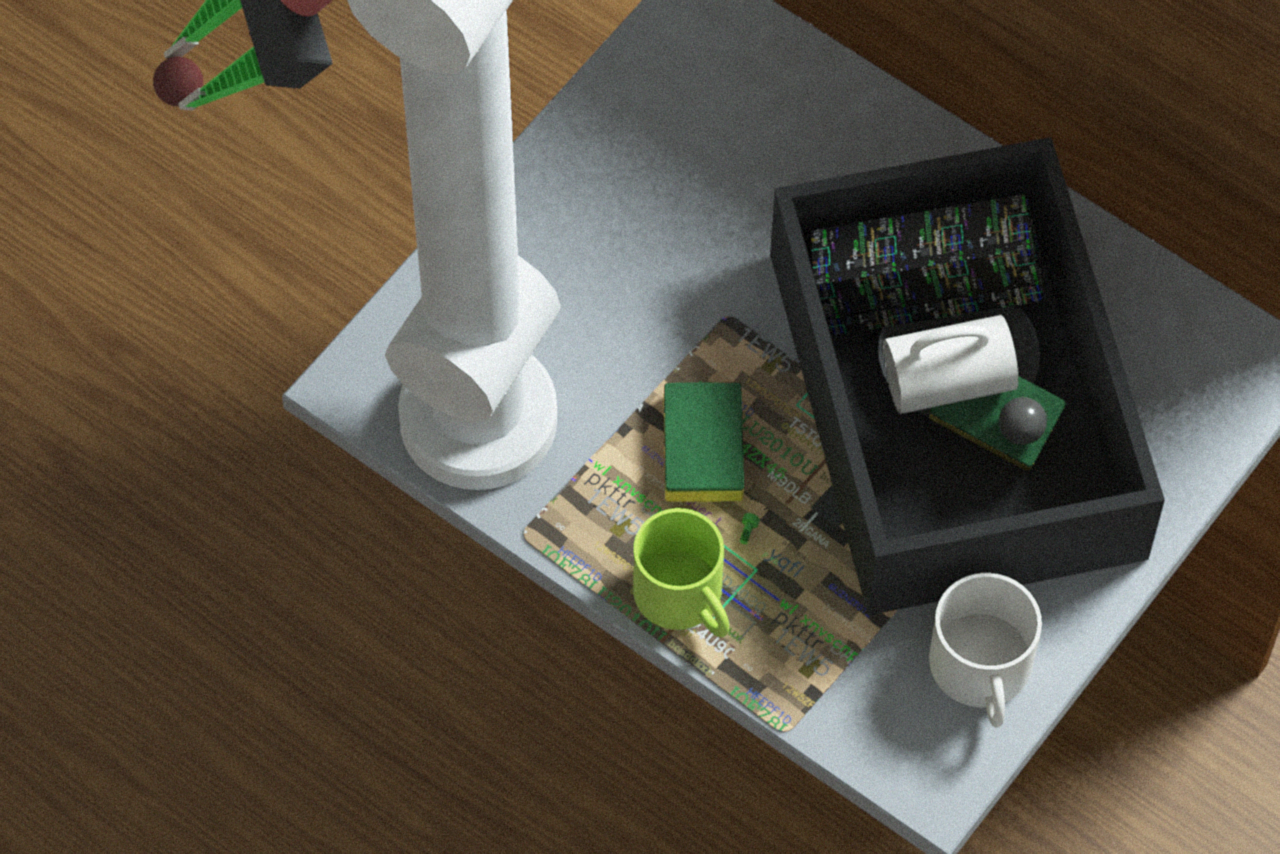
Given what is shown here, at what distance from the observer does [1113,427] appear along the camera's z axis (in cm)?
361.7

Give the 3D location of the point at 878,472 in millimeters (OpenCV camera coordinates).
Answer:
(216, 41, 3672)

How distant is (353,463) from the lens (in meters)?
4.619

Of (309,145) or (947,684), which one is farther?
(309,145)

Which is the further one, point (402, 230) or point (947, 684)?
point (402, 230)

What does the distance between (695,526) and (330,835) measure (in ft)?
3.211

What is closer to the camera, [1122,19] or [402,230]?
[1122,19]

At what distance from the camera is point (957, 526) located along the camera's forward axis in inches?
143.61

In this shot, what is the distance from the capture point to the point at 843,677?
358.3 cm

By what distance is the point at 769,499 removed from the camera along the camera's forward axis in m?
3.662

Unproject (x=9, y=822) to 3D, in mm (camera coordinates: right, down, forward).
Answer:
(-687, 431, 4411)

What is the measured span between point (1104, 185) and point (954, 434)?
0.370m

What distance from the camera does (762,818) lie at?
174.01 inches

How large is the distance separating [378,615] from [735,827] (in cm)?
47.1

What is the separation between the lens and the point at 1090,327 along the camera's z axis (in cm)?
363.3

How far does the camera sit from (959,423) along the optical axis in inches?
142.76

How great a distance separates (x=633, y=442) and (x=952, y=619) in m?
0.336
